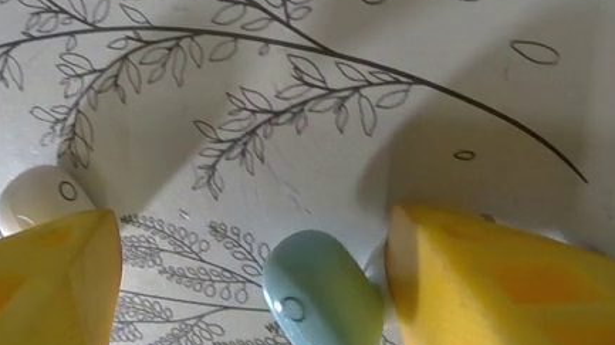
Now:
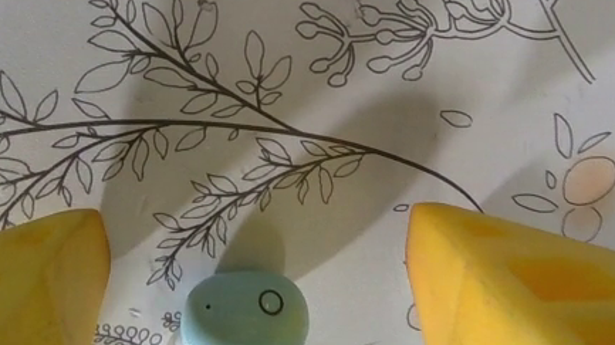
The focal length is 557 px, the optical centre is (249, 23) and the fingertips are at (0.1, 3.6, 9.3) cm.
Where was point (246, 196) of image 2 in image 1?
[281, 115]
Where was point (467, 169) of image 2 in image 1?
[557, 120]
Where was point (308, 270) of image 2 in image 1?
[354, 205]
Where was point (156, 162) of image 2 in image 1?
[193, 70]
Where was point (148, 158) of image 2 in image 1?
[186, 65]
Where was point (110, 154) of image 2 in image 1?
[153, 58]
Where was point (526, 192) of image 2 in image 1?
out of view
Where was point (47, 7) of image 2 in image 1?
out of view
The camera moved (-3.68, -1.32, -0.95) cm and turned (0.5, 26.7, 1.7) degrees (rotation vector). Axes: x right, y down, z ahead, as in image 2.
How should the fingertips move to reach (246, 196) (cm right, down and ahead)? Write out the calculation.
In image 1: (281, 115)
Lens distortion: small
Without the rotation = (281, 115) rotated by (-0.5, -26.7, -1.7) degrees = (11, 131)
Shift in x = 11 - 246 = -235 px
Pixels from centre = 11 - 249 = -238 px
Depth = (focal length × move right - pixels from centre × move ahead) / shift = (557 × (-3.68) - (-238) × (-0.95)) / (-235) = (-2049.76 - 226.1) / (-235) = -2275.86 / (-235) = 9.7 cm
Right of the camera = (x - centre x) × depth / focal length = (246 - 249) × 9.7 / 557 = -0.1 cm
Down from the camera = (y - centre y) × depth / focal length = (196 - 23) × 9.7 / 557 = 3.0 cm
Offset = (right, down, depth) - fingertips = (-0.1, 3.0, 9.7) - (0.1, 3.6, 9.3) = (-0.2, -0.6, 0.4) cm
Between the fingers? maybe
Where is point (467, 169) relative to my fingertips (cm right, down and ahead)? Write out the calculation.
In image 1: (557, 120)
Lens distortion: small
Without the rotation = (557, 120) rotated by (-0.5, -26.7, -1.7) degrees = (273, 108)
Shift in x = 273 - 467 = -194 px
Pixels from centre = 273 - 249 = 24 px
Depth = (focal length × move right - pixels from centre × move ahead) / shift = (557 × (-3.68) - 24 × (-0.95)) / (-194) = (-2049.76 - (-22.8)) / (-194) = -2026.96 / (-194) = 10.4 cm
Right of the camera = (x - centre x) × depth / focal length = (467 - 249) × 10.4 / 557 = 4.1 cm
Down from the camera = (y - centre y) × depth / focal length = (169 - 23) × 10.4 / 557 = 2.7 cm
Offset = (right, down, depth) - fingertips = (4.1, 2.7, 10.4) - (0.1, 3.6, 9.3) = (4.0, -0.9, 1.1) cm
Between the fingers? maybe
